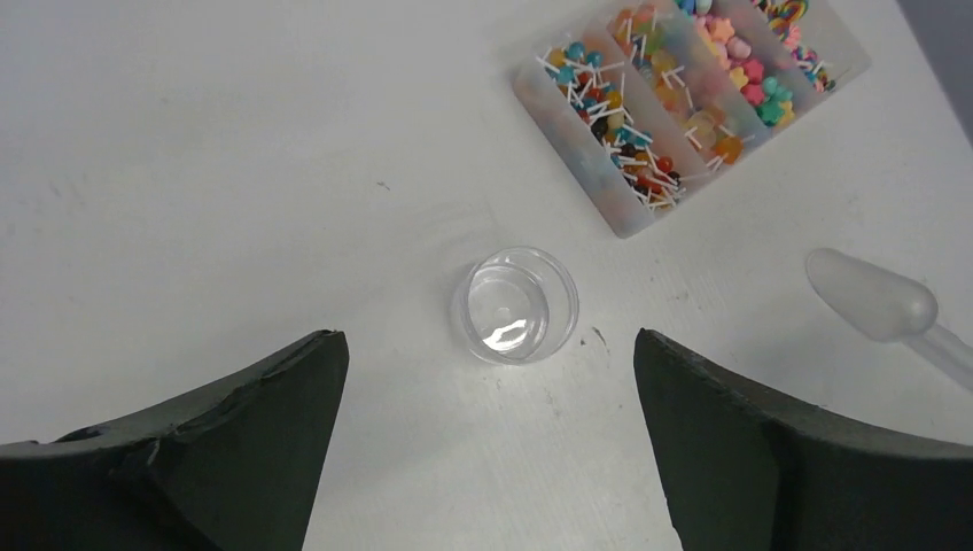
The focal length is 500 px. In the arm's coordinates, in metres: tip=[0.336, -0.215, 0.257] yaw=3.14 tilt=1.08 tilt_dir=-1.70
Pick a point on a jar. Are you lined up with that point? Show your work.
Jar: pixel (515, 305)
Where the gripper would land if lowered vertically: (420, 363)
Offset right in the picture ≈ 0.075 m
Offset up in the picture ≈ 0.046 m
Picture right, in the arm's axes = (cos(yaw), sin(yaw)) = (cos(3.14), sin(3.14)) = (-1.000, 0.002)
Picture up, in the arm's axes = (-sin(yaw), cos(yaw)) = (-0.002, -1.000)
Move = offset right × picture right + offset up × picture up = 0.075 × (-1.000, 0.002) + 0.046 × (-0.002, -1.000) = (-0.075, -0.046) m
Target = tip + move = (0.336, -0.215) + (-0.075, -0.046) = (0.261, -0.261) m
Distance to move = √((-0.075)² + (-0.046)²) = 0.088 m
Lined up (within 0.02 m)? 0.088 ≥ 0.02, so no
